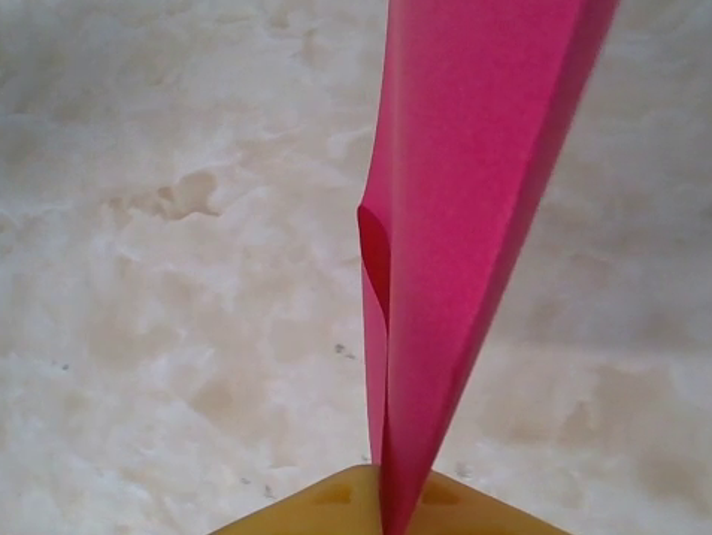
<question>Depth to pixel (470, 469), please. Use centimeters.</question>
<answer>Somewhere near 26 centimeters.</answer>
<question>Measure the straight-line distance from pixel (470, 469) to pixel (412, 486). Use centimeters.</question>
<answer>Estimated: 21 centimeters.</answer>
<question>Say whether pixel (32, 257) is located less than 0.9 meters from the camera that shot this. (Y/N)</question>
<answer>Y</answer>
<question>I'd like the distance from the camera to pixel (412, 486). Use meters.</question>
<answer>Looks like 0.07 meters.</answer>
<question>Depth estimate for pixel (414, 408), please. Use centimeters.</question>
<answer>Close to 7 centimeters.</answer>
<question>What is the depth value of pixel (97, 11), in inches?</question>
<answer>Pixel (97, 11) sits about 15 inches away.</answer>
